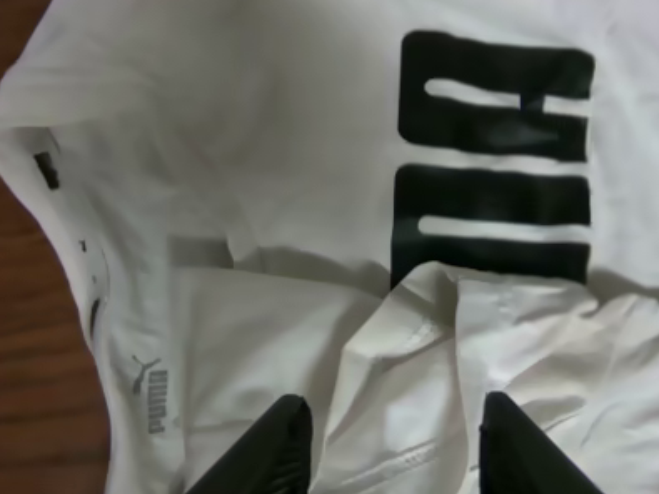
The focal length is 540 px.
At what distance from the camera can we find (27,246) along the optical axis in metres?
0.202

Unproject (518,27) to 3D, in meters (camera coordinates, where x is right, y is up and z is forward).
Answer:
(0.082, 0.096, 0.226)

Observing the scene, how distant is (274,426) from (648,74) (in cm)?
23.7

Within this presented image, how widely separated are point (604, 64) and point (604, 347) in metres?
0.125

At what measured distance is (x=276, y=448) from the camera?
0.074m

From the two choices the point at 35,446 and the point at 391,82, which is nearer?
the point at 35,446

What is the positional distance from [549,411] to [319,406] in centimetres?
9.1

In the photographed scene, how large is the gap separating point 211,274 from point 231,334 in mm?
23

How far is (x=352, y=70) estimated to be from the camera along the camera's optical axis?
0.716 feet

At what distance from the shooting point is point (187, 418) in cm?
20.0

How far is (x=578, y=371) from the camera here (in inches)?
8.48

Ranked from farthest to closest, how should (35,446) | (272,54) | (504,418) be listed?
(272,54), (35,446), (504,418)

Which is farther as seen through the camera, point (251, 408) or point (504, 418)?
point (251, 408)

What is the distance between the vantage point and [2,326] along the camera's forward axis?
199 millimetres

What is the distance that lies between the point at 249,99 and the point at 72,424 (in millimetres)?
133

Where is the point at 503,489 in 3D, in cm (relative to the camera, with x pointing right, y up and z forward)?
(2.5, -3.5, 7.7)

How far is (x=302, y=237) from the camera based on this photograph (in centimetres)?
21.0

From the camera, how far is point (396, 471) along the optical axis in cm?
20.1

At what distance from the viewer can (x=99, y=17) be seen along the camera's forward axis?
0.212m

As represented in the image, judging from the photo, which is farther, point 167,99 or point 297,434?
point 167,99

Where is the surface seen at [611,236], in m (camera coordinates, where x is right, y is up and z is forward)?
(0.121, 0.005, 0.221)

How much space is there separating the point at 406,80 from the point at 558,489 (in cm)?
18.7

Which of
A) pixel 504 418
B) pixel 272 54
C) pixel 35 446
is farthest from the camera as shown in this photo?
pixel 272 54
